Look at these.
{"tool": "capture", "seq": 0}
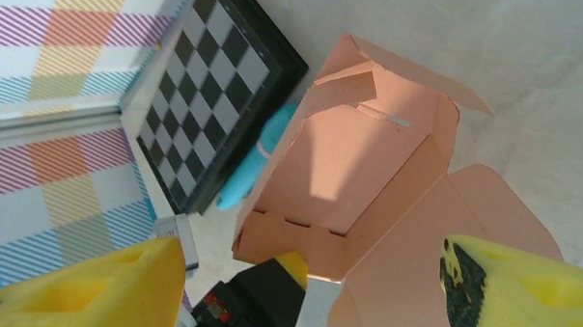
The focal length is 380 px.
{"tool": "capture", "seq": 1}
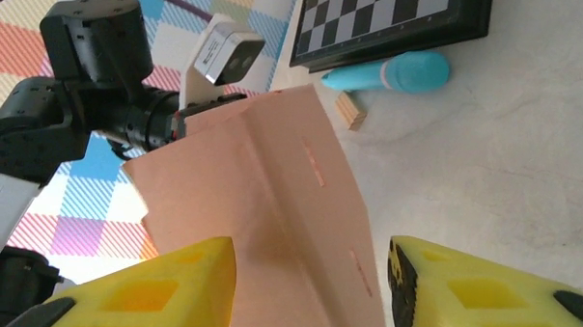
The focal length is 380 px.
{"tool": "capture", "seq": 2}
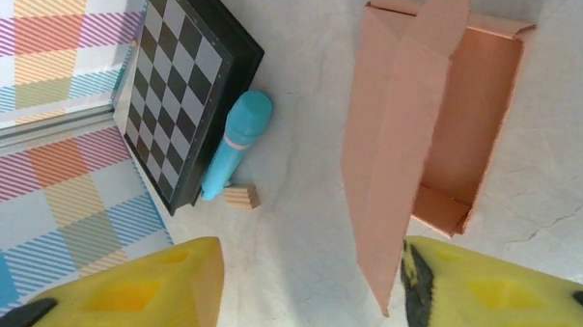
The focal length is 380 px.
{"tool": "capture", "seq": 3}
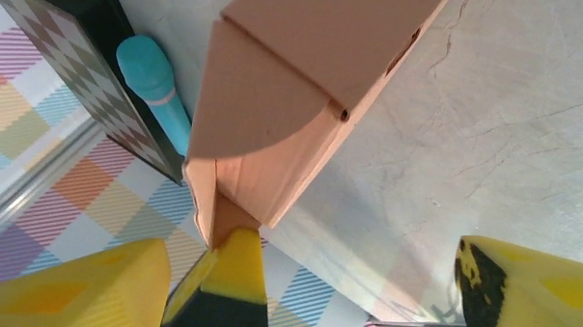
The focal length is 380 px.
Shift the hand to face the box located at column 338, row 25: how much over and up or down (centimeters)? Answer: Needs 0.7 cm right and 4.9 cm up to point at the box located at column 338, row 25.
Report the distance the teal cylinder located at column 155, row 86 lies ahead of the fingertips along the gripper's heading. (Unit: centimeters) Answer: 27.5 cm.
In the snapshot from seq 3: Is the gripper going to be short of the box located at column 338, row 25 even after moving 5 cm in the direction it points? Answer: No.
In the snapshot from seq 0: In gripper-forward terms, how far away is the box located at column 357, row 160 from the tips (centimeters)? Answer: Estimated 18.4 cm.
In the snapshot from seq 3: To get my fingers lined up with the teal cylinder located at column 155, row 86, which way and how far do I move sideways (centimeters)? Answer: 14.9 cm left, more or less.
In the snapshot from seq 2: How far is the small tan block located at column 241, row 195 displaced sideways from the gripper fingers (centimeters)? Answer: Best guess: 8.7 cm left.
